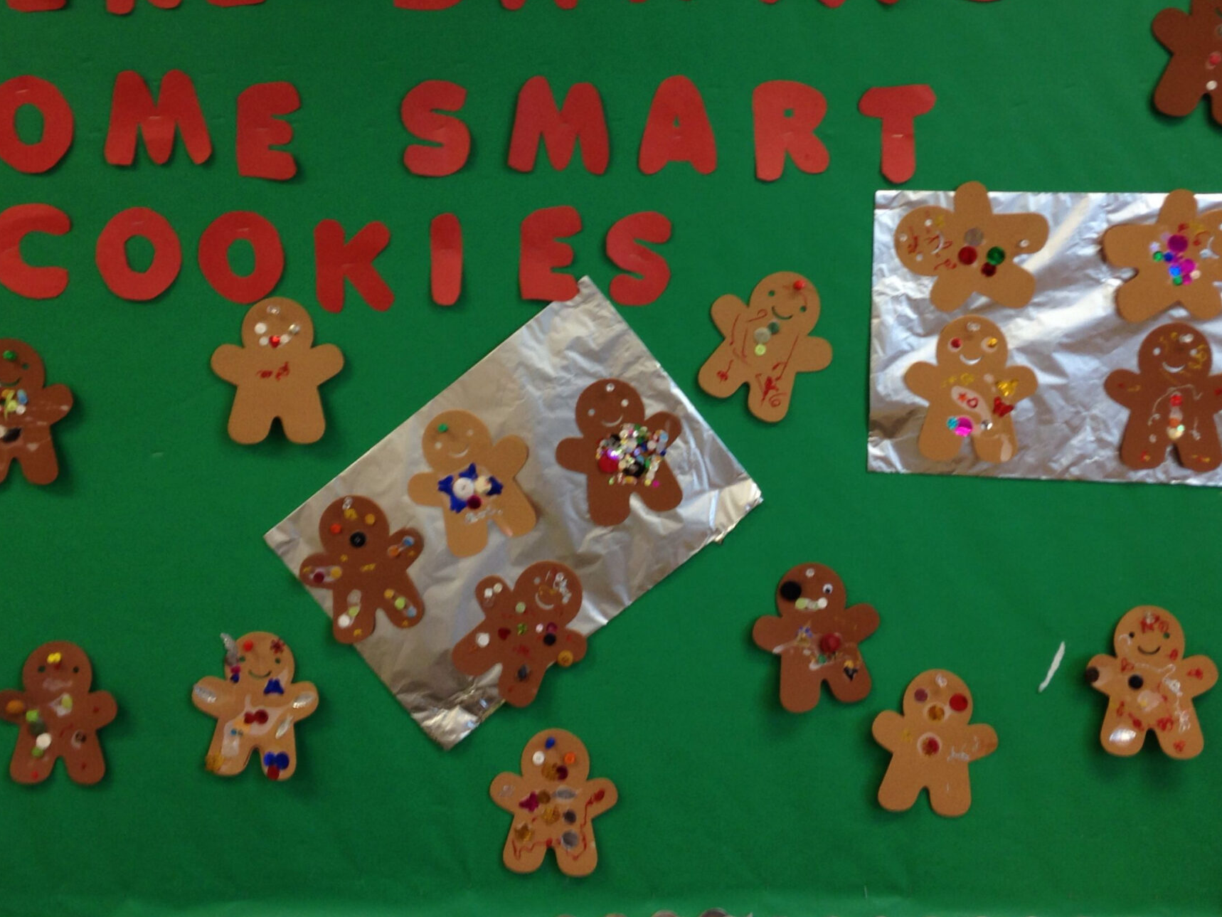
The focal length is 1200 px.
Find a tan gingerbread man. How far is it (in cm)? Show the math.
Pixel: (971, 249)
Edge pixels: (893, 240), (1043, 247)
Apparent size = √((1043 - 893)² + (247 - 240)²) = 150 px
Physical size ≈ 15.6 cm
Distance = focal length × physical size / apparent size = 1200 × 15.6 / 150 = 124.8 cm
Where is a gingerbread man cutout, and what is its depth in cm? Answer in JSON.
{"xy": [1218, 49], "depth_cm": 122.8}
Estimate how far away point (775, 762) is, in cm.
129.0
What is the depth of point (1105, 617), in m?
1.277
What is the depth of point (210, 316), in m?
1.282
